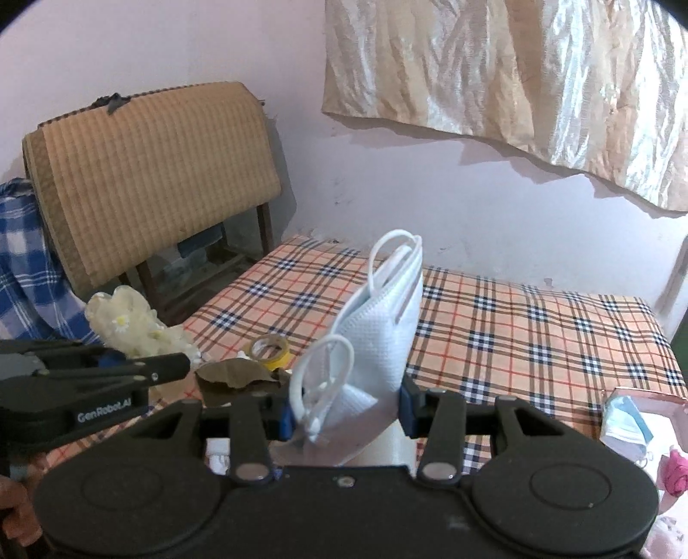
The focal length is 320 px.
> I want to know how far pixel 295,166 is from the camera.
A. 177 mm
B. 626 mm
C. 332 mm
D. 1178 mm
D.
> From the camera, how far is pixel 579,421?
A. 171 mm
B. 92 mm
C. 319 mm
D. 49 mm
C.
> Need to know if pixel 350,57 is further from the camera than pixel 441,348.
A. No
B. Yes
B.
